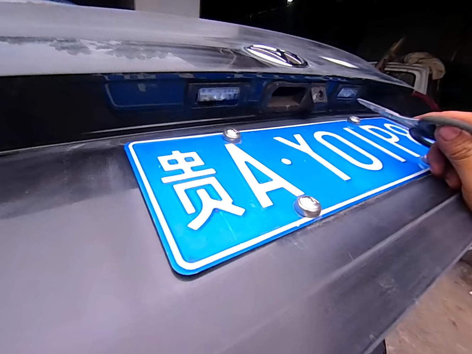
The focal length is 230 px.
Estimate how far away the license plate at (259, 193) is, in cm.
24.8
